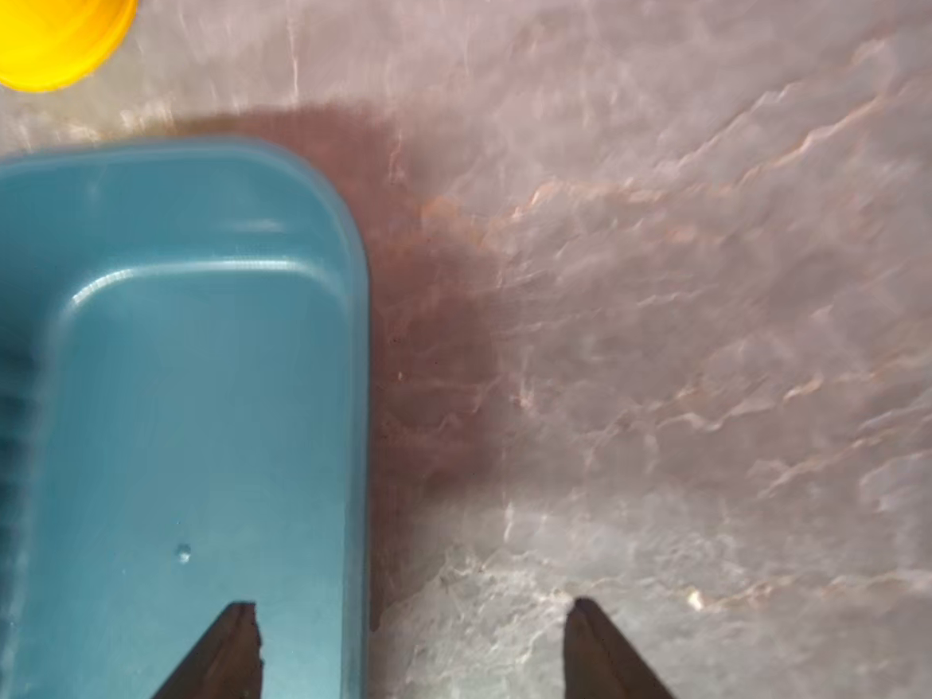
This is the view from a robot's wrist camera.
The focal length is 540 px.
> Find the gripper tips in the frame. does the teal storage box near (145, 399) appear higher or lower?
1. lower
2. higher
2
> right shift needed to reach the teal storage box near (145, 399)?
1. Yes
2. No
2
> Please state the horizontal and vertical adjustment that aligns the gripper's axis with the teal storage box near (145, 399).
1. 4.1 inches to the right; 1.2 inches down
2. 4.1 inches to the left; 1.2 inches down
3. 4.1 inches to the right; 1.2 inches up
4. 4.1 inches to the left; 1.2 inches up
2
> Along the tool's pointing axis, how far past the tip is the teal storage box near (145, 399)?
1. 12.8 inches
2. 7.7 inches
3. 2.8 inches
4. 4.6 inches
4
